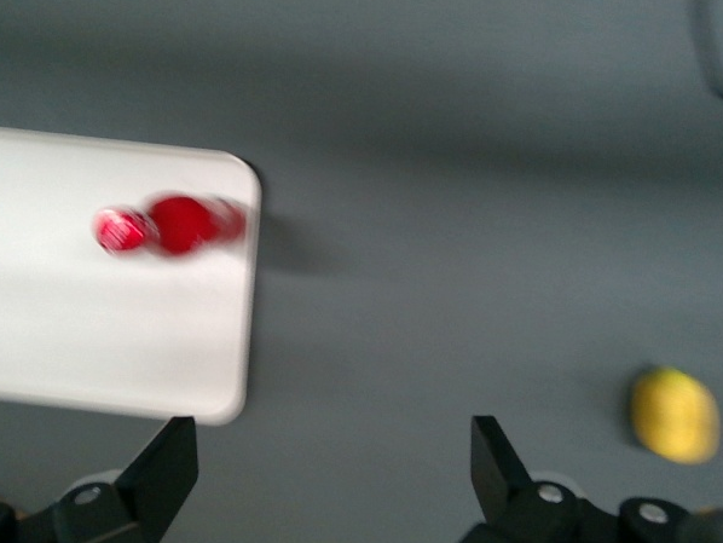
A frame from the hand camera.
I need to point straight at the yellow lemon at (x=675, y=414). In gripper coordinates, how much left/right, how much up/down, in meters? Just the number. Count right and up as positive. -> (+0.299, -0.116)
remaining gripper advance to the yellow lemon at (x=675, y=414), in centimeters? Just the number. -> 25.5
